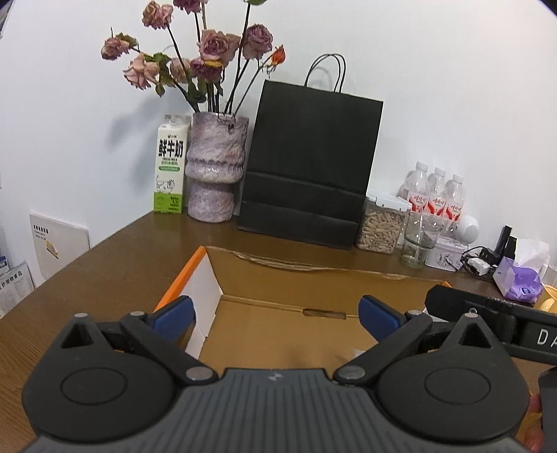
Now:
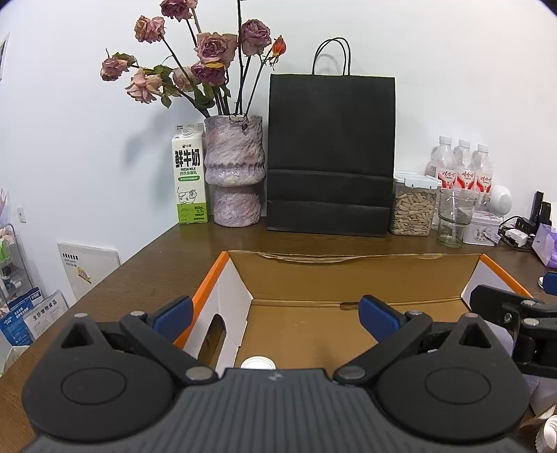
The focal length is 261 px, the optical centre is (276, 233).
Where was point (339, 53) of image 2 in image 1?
[334, 69]
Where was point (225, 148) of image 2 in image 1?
[209, 144]
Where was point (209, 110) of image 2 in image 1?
[199, 105]
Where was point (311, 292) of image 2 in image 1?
[275, 295]
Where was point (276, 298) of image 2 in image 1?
[242, 296]
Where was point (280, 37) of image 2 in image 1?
[281, 47]
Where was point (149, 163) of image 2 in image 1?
[131, 147]
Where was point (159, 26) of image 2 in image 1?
[167, 14]
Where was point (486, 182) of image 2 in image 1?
[456, 211]
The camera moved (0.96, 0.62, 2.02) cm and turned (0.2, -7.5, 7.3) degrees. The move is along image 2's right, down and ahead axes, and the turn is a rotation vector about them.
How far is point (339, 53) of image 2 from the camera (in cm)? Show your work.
Match in image 1: (334, 69)
Lens distortion: too large to triangulate
Depth: about 50.2 cm
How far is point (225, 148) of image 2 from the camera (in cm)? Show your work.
Match in image 1: (209, 144)
Lens distortion: small
With the camera's turn undone = (209, 144) rotated by (-0.2, 7.5, -7.3) degrees = (234, 154)
Disparity in x = 234 - 225 = 9 px, too small to triangulate
Depth: about 50.6 cm
